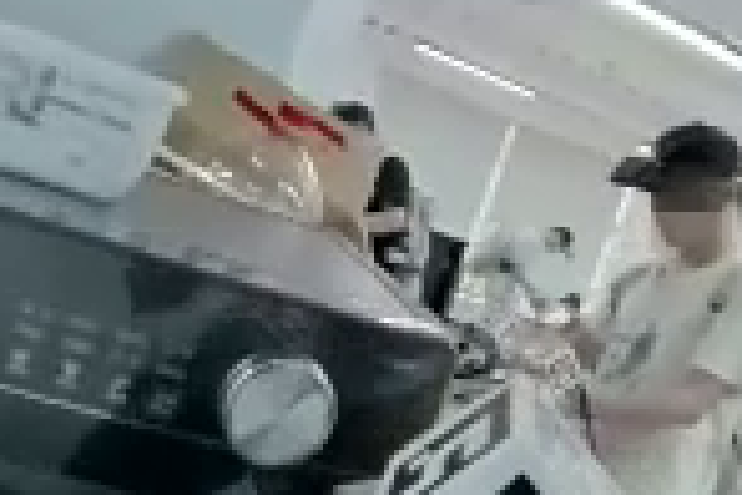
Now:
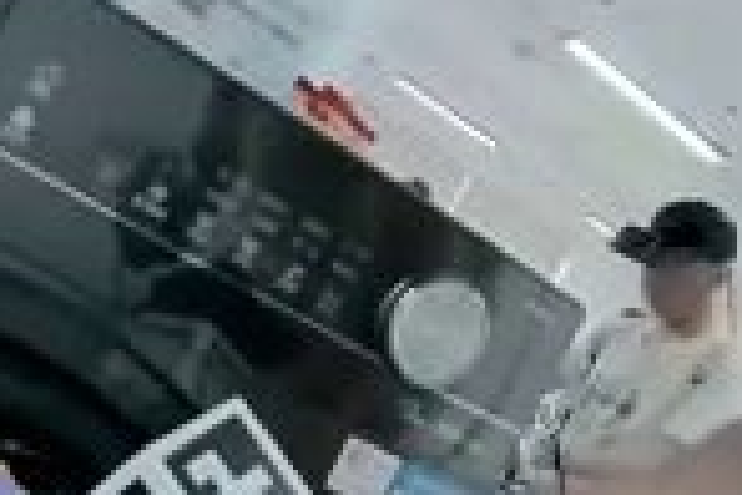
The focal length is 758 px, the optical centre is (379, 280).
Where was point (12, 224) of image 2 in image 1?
out of view
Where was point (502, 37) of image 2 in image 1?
out of view
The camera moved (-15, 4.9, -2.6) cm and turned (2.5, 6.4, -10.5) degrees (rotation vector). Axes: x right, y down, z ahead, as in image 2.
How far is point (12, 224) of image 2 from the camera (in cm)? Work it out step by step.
In image 1: out of view, so can't triangulate
Depth ~ 36.5 cm
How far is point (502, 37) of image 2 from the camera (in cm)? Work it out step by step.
In image 1: out of view, so can't triangulate
Depth ~ 413.6 cm
